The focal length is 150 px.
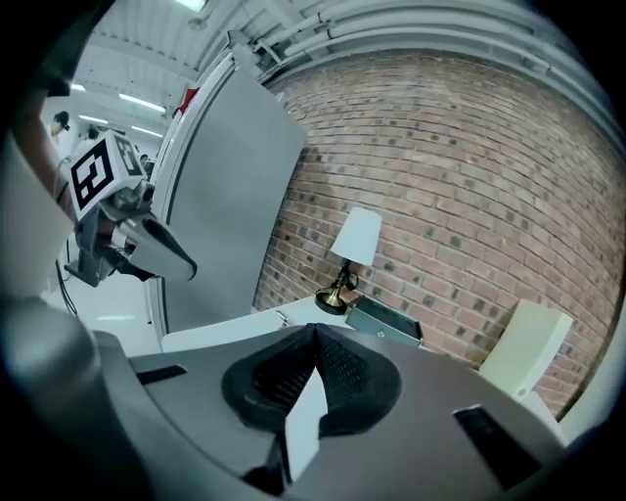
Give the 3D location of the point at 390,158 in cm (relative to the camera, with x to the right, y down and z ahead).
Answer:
(32.7, -40.2, 53.8)

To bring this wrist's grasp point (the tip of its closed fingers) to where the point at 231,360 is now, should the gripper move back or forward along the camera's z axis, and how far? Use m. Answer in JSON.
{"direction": "back", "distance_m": 0.055}

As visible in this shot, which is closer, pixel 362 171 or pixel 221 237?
pixel 221 237

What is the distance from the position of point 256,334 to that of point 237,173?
56.3 centimetres

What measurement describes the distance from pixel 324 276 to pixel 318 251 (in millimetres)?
120

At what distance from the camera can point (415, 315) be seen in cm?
46.8

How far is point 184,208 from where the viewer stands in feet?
1.29

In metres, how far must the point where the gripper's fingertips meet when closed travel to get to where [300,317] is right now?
0.36

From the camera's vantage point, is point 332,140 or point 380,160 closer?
point 380,160

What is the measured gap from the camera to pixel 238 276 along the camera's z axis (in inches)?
27.62

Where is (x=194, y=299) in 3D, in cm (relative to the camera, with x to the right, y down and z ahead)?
(-53.5, 21.8, 52.8)

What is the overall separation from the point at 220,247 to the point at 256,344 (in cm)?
62.5

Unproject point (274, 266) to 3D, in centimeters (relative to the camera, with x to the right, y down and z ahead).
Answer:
(-24.4, 9.5, 85.9)

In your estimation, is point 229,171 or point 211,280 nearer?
point 229,171

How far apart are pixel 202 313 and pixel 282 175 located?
2.586 ft

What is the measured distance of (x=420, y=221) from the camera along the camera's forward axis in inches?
18.92

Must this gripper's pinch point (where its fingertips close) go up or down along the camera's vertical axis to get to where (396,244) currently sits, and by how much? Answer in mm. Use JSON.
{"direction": "up", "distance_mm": 78}

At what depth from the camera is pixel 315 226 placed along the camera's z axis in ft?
2.37

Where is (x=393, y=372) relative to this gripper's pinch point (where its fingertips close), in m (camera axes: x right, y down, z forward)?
(0.039, -0.003, -0.060)

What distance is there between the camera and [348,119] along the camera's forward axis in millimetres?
645

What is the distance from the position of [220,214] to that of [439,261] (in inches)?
33.20

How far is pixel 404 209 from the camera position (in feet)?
1.68

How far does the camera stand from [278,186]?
2.287ft

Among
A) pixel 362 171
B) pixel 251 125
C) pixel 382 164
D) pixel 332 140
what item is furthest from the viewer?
pixel 332 140

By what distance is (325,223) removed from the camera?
69.4 centimetres

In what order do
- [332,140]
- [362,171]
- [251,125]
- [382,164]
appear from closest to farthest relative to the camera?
[251,125], [382,164], [362,171], [332,140]

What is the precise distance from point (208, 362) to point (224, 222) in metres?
0.62
